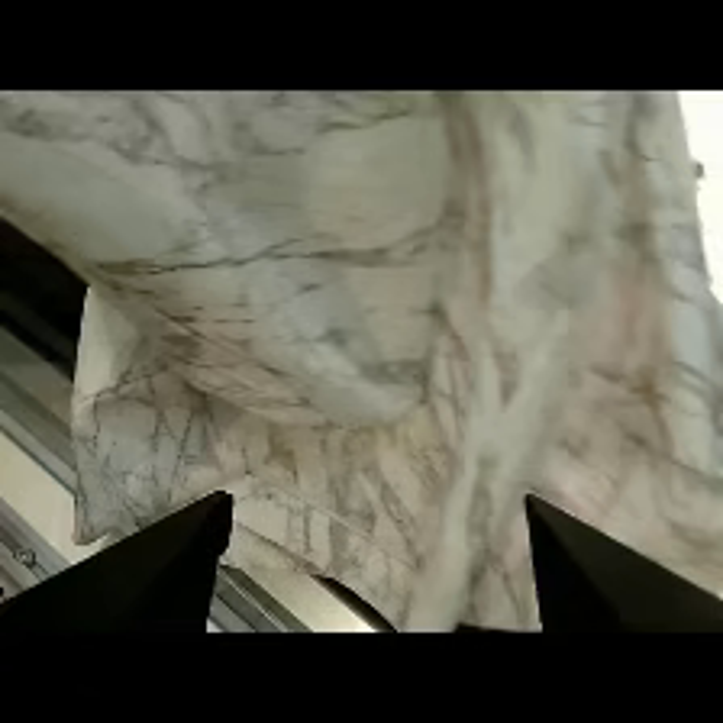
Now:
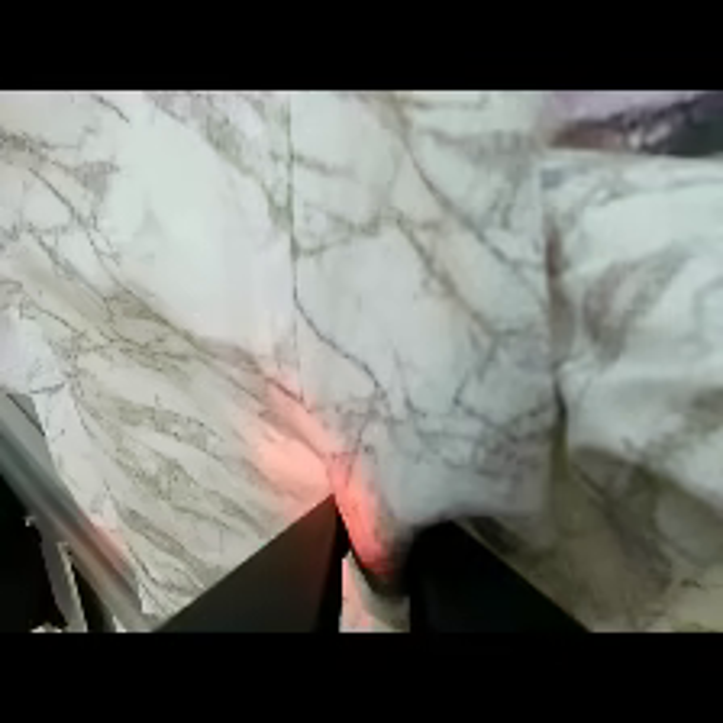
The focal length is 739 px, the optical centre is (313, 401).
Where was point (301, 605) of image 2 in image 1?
on the gripper
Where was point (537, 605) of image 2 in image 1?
on the gripper
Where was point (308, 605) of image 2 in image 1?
on the gripper
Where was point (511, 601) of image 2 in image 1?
on the gripper
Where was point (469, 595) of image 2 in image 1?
on the gripper
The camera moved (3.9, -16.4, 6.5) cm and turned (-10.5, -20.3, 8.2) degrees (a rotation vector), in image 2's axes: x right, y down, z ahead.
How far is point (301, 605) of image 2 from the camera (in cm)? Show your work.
Match in image 1: it moves with the camera, so can't triangulate
Depth ≈ 11.2 cm
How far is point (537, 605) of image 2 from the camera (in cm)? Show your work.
Match in image 1: it moves with the camera, so can't triangulate
Depth ≈ 11.0 cm
